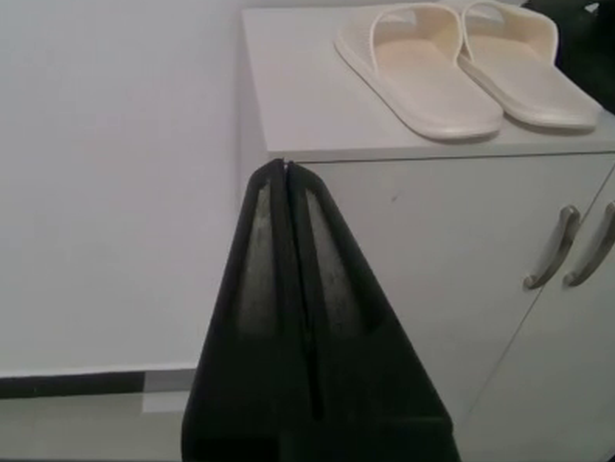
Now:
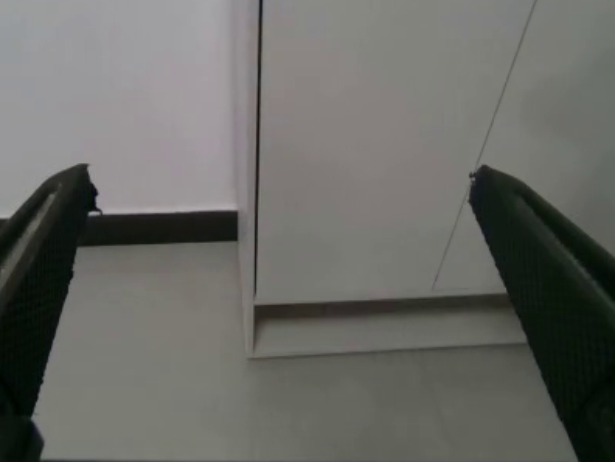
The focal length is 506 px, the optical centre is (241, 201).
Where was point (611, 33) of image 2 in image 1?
[579, 349]
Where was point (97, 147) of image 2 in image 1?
[107, 324]
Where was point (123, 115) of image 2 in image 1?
[133, 303]
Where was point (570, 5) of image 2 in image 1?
[545, 337]
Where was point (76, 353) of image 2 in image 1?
out of view
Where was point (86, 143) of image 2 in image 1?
[97, 323]
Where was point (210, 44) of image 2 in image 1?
[216, 253]
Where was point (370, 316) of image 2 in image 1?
out of view
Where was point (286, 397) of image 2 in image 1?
out of view
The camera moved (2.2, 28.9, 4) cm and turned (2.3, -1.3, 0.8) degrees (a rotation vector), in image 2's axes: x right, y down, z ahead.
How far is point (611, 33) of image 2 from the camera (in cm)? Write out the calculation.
Match in image 1: (579, 349)
Lens distortion: too large to triangulate
Estimated depth ≈ 40.8 cm
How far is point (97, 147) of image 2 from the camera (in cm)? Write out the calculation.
Match in image 1: (107, 324)
Lens distortion: small
With the camera's turn undone = (107, 324) rotated by (-2.3, 1.3, -0.8) degrees = (120, 347)
Shift in y = 347 - 147 = 200 px
Pixels from centre = 347 - 201 = 146 px
Depth = (focal length · move down - pixels from centre · move ahead) / shift = (506 · 28.9 - 146 · 4) / 200 = (14623.4 - 584) / 200 = 14039.4 / 200 = 70.2 cm
